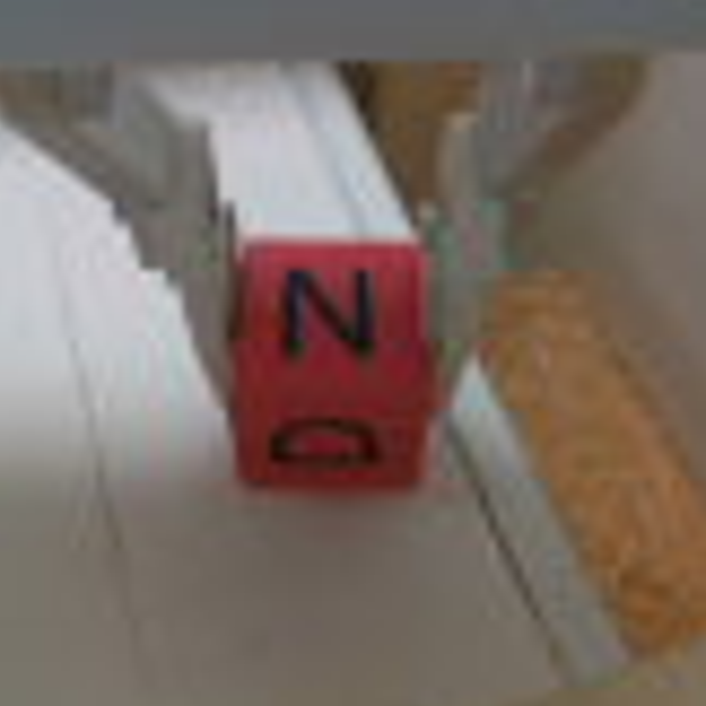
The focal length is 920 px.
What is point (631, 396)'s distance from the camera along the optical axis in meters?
0.349

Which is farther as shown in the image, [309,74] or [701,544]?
[701,544]

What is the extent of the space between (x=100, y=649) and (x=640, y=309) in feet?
0.772

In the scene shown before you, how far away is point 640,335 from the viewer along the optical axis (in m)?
0.339

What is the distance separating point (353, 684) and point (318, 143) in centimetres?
14.5

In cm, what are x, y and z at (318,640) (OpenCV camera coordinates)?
(-0.7, 5.4, 17.3)

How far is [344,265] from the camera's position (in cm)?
19.3

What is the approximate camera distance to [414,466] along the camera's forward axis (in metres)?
0.195

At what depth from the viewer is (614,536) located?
316mm

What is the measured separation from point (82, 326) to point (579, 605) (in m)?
0.124

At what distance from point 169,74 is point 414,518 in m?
0.151

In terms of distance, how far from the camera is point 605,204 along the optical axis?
0.339 meters

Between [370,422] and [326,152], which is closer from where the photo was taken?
[370,422]

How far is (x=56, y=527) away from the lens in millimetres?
183

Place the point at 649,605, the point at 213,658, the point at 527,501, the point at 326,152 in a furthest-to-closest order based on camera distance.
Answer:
the point at 649,605 > the point at 326,152 > the point at 527,501 > the point at 213,658

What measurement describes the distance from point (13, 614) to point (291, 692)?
0.177ft

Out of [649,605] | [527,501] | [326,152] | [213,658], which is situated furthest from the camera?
[649,605]

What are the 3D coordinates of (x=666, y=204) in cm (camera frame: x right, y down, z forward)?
(10.5, -5.0, 30.8)

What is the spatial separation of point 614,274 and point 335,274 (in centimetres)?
18.6

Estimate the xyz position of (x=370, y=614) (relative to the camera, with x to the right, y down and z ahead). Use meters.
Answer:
(0.003, 0.050, 0.176)

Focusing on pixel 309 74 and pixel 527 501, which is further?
pixel 309 74

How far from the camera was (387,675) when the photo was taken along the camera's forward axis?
0.170 meters

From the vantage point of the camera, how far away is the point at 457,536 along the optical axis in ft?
0.612
